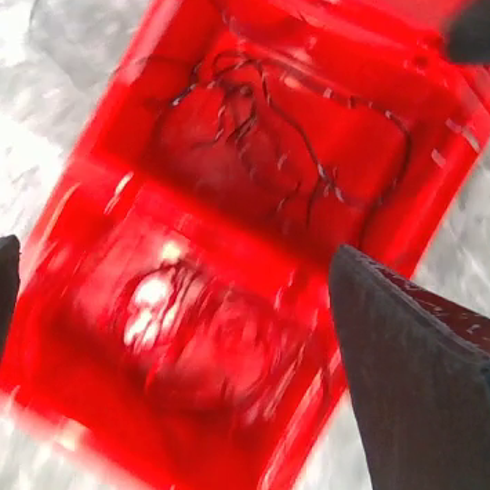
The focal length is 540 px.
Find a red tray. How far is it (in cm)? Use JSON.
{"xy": [173, 352], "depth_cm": 32.7}
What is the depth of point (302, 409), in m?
0.28
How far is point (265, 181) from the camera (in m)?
0.32
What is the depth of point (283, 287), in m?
0.24
